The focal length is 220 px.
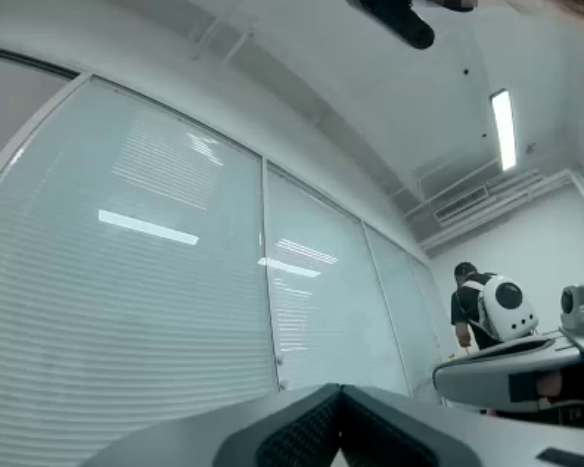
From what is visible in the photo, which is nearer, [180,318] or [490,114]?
[180,318]

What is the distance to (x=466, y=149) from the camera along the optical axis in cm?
260.3

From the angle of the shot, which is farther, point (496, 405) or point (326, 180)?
point (326, 180)

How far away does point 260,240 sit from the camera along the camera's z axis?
3.495ft

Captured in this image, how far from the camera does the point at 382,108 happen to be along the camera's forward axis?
2.29m

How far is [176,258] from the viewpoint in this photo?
75.7 centimetres

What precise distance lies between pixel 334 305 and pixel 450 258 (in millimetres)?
3379

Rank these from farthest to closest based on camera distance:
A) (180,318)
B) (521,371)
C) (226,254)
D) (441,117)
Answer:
(441,117), (226,254), (180,318), (521,371)

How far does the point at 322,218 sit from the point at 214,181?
0.77 metres

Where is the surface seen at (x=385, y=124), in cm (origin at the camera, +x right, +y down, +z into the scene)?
(104.2, -133.9, 244.5)

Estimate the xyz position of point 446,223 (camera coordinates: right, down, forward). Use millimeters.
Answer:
(2532, -273, 3199)

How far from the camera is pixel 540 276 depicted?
81.19 inches

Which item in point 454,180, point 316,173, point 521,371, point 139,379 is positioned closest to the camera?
point 521,371

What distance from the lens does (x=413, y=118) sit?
2.35 meters

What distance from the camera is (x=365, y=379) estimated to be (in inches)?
38.69

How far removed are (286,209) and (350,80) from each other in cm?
168.3

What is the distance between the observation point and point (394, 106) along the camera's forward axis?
2.26 m

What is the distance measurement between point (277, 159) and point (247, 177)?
16.30 inches

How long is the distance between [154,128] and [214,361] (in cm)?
102.7

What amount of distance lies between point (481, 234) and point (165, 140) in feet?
14.33

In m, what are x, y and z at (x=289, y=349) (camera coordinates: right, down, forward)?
(-0.023, 0.471, 0.833)

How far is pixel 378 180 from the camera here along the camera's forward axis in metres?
3.17

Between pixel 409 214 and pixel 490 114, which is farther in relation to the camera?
pixel 409 214
